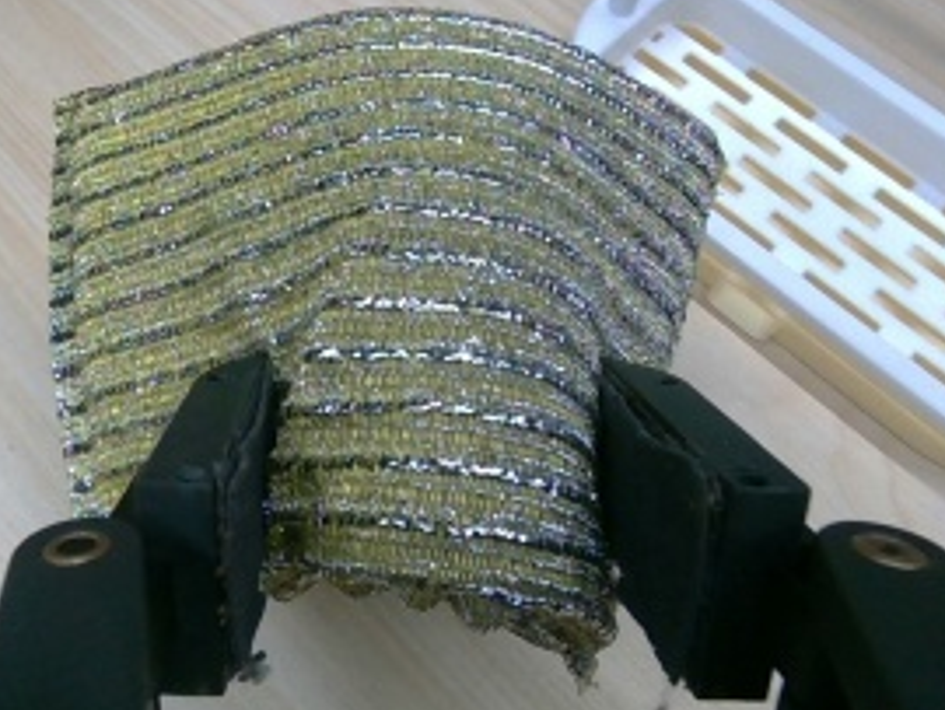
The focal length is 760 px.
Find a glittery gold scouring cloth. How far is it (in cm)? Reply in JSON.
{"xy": [390, 194], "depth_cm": 9.6}
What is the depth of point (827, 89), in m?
0.210
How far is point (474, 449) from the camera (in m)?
0.084
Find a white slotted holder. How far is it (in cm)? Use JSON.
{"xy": [901, 257], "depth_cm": 19.8}
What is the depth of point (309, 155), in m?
0.103
